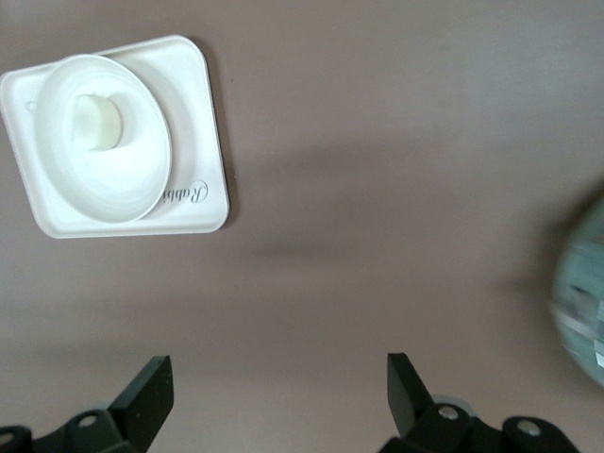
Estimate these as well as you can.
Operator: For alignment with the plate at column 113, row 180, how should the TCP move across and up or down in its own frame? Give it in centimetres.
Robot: Left by 23.1 centimetres, up by 8.5 centimetres
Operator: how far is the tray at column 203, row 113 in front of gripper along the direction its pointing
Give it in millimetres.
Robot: 267 millimetres
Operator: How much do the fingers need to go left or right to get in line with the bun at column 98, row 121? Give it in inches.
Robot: Left by 8.6 inches
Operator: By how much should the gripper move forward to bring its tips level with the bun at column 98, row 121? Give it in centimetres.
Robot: 26.5 centimetres
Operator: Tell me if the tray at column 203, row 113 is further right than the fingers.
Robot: Nope
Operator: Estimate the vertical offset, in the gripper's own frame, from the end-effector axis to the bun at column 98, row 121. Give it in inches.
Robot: Up by 5.9 inches
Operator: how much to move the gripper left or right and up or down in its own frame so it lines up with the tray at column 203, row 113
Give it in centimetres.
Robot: Left by 10.0 centimetres, up by 15.9 centimetres
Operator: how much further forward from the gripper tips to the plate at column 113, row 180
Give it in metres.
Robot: 0.317 metres
